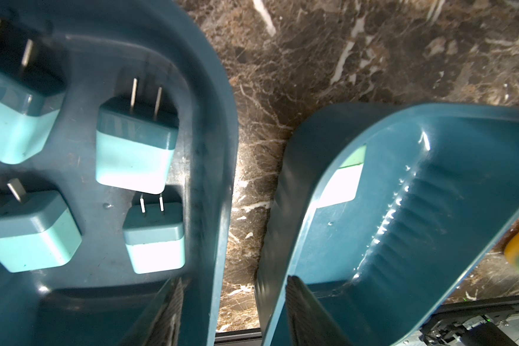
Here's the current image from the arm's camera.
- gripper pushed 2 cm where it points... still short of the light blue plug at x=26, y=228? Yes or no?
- Yes
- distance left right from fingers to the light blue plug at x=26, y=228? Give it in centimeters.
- 12.6 cm to the left.
